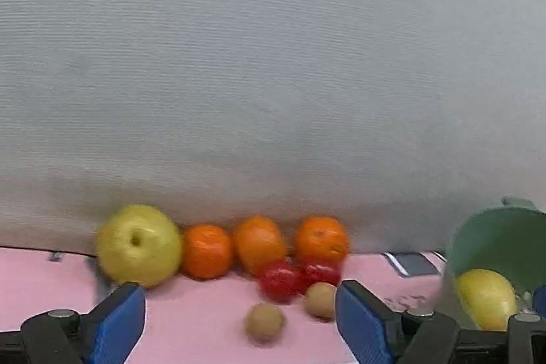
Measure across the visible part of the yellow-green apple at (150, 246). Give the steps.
Real size ≈ 6.0 cm
Edge pixels: (94, 244), (182, 248)
Apparent size = √((182 − 94)² + (248 − 244)²) = 88 px
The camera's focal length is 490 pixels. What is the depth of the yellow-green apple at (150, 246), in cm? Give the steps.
Distance = focal length × real size / apparent size = 490 × 6.0 / 88 = 33.4 cm
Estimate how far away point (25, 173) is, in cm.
33.6
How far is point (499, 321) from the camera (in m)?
0.289
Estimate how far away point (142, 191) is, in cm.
35.5
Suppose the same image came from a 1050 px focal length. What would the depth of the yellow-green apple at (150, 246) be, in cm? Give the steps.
Distance = focal length × real size / apparent size = 1050 × 6.0 / 88 = 71.6 cm
